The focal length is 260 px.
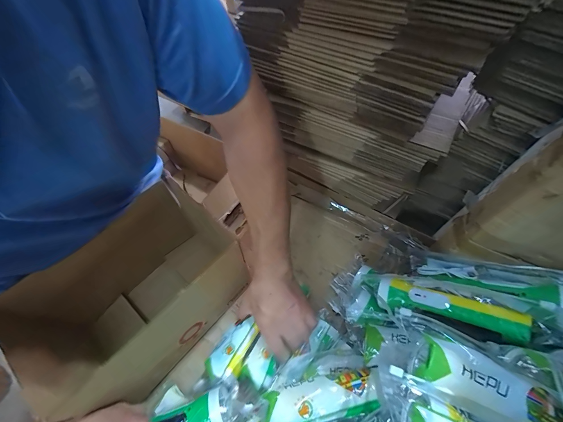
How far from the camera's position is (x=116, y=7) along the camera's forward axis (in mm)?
179

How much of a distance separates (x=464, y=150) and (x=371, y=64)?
20.7 centimetres

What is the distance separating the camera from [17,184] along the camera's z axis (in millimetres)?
200

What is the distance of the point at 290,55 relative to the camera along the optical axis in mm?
343

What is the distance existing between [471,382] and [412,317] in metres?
0.070

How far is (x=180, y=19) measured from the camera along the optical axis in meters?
0.209

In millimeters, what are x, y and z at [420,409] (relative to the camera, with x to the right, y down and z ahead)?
(116, 166, 219)

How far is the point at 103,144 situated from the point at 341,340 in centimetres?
43.4

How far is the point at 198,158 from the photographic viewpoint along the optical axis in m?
1.235

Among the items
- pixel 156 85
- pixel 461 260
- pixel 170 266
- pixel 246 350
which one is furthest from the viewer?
pixel 170 266

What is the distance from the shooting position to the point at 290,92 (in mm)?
403

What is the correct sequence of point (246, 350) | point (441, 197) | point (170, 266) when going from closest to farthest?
point (246, 350) → point (441, 197) → point (170, 266)

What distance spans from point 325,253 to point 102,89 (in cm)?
46.4

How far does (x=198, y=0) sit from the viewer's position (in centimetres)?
22.1

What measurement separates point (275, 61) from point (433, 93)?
8.10 inches

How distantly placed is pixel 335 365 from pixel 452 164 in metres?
0.356

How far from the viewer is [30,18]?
157 mm

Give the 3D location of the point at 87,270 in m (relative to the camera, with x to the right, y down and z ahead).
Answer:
(-0.360, 0.110, 0.487)

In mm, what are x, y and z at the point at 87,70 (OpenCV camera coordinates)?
(-145, -105, 196)

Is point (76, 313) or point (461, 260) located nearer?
point (461, 260)

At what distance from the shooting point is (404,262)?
550mm

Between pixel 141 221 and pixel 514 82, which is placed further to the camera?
pixel 141 221

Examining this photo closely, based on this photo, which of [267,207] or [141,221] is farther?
[141,221]
